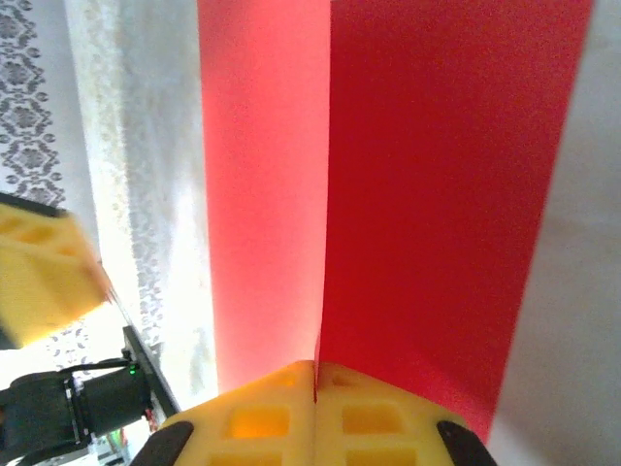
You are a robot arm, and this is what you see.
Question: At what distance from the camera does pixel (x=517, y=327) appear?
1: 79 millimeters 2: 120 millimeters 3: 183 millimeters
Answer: 1: 79 millimeters

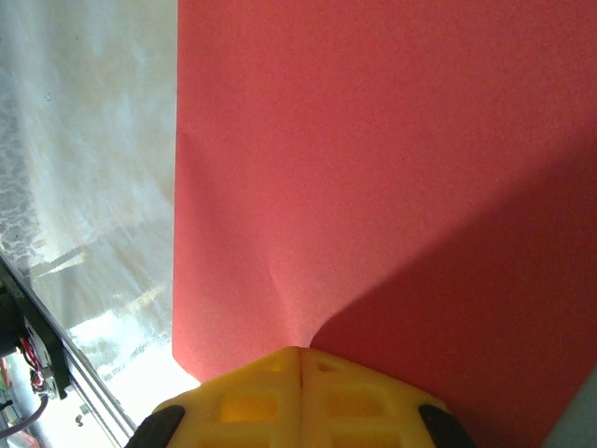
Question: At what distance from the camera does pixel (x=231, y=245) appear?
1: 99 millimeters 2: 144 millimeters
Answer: 1: 99 millimeters

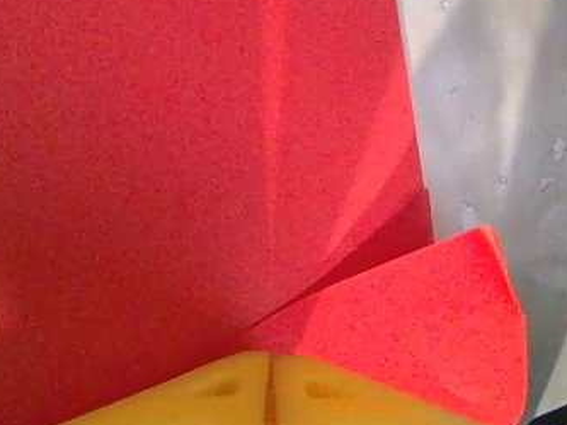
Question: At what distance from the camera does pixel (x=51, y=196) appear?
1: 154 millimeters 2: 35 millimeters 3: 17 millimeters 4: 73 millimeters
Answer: 4: 73 millimeters

